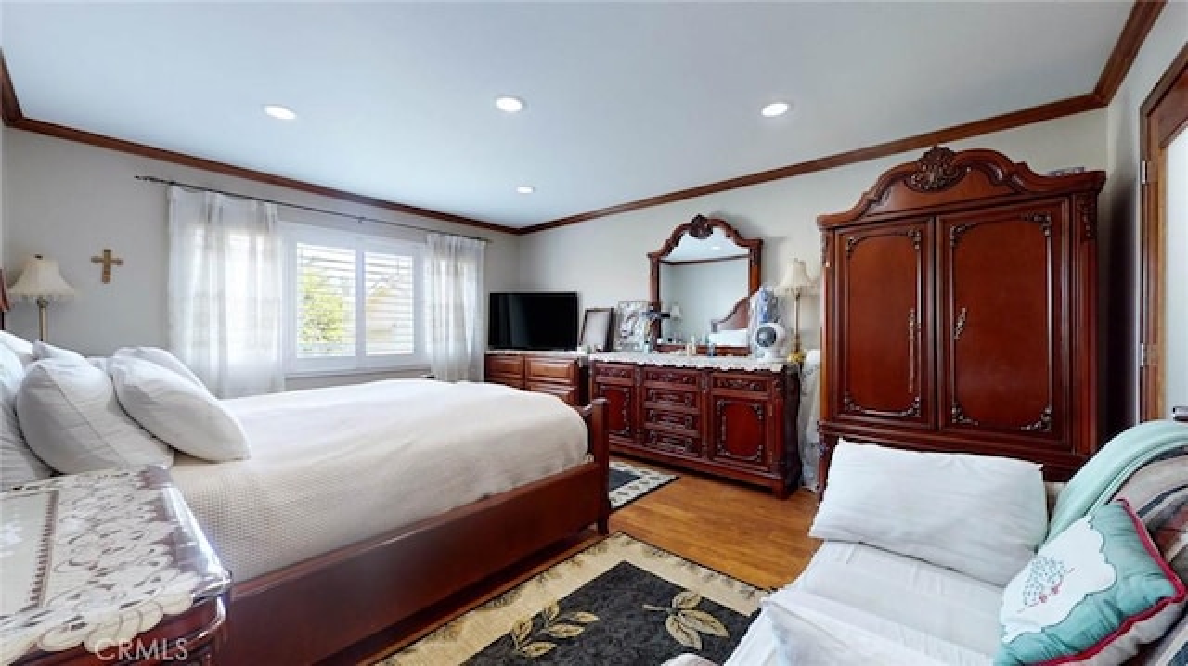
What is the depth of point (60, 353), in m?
1.578
